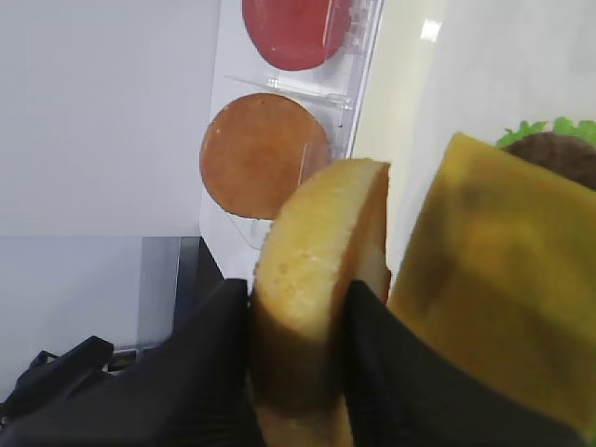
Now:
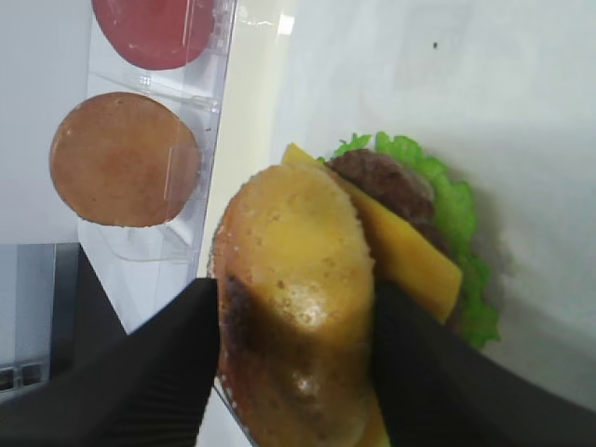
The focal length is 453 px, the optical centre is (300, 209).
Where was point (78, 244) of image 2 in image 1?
[200, 238]
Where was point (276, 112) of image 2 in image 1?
[419, 105]
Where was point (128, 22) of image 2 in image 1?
[271, 26]
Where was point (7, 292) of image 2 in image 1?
[134, 280]
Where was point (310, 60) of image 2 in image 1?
[463, 49]
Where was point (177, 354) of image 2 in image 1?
on the gripper
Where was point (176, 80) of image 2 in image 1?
[304, 80]
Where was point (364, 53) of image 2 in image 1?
[531, 38]
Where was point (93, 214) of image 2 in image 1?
[234, 207]
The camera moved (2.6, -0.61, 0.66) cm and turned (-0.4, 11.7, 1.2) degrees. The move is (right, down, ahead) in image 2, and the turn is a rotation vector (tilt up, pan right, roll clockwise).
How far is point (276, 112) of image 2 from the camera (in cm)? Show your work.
Same point in image 1: (419, 105)
Lens distortion: small
With the camera's turn undone = (419, 105) rotated by (0.4, -11.7, -1.2) degrees = (322, 103)
Disparity in x = 322 - 276 = 46 px
Pixels from centre = 322 - 300 = 22 px
Depth = (focal length * move right - pixels from centre * move ahead) / disparity = (453 * 2.6 - 22 * 0.66) / 46 = (1177.8 - 14.52) / 46 = 1163.28 / 46 = 25.3 cm
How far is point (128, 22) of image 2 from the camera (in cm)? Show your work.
Same point in image 1: (271, 26)
Lens distortion: small
With the camera's turn undone = (271, 26) rotated by (0.4, -11.7, -1.2) degrees = (171, 17)
Disparity in x = 171 - 128 = 43 px
Pixels from centre = 171 - 300 = -129 px
Depth = (focal length * move right - pixels from centre * move ahead) / disparity = (453 * 2.6 - (-129) * 0.66) / 43 = (1177.8 - (-85.14)) / 43 = 1262.94 / 43 = 29.4 cm
